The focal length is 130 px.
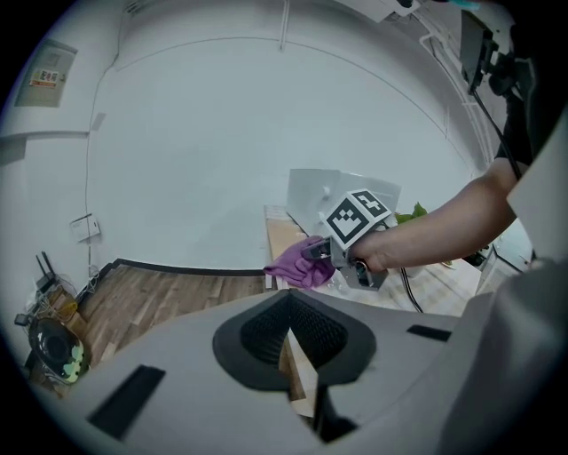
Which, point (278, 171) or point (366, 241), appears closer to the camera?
point (366, 241)

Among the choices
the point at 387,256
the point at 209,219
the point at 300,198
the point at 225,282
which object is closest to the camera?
the point at 387,256

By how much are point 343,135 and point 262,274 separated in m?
1.458

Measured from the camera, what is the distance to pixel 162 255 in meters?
1.025

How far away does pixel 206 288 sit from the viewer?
103.5 centimetres

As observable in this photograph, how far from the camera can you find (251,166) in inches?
36.36

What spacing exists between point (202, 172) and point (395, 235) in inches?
44.07

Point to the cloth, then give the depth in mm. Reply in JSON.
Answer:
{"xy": [297, 264], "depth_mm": 305}

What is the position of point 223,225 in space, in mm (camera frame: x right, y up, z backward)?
(-514, -4, -1046)

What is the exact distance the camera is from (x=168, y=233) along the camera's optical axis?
0.967m

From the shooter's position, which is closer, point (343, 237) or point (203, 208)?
point (343, 237)

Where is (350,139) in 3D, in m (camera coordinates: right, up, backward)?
(0.546, 0.719, -0.962)

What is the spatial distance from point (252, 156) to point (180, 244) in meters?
0.990

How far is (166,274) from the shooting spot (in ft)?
3.446

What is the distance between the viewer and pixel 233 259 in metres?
1.185

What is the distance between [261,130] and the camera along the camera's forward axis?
2.740ft

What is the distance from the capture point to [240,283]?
116.9 centimetres

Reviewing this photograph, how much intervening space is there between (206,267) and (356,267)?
134.9 cm
